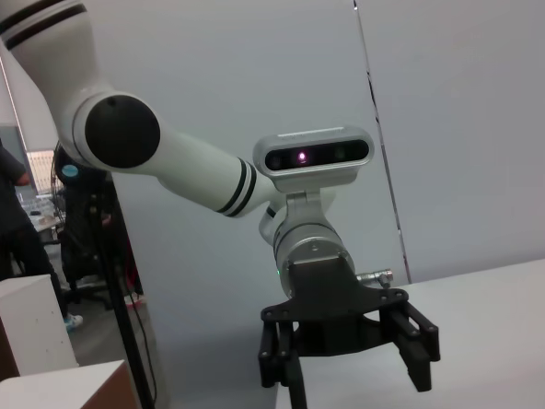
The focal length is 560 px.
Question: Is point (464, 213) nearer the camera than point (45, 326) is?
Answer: Yes

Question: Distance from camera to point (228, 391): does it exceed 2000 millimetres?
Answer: No

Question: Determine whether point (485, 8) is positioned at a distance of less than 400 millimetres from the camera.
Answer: No

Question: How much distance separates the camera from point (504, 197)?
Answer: 875 millimetres

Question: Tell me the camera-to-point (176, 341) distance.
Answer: 944 millimetres

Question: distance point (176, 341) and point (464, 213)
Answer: 517 millimetres

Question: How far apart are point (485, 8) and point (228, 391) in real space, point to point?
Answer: 734 millimetres

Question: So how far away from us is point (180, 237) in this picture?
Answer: 910 millimetres

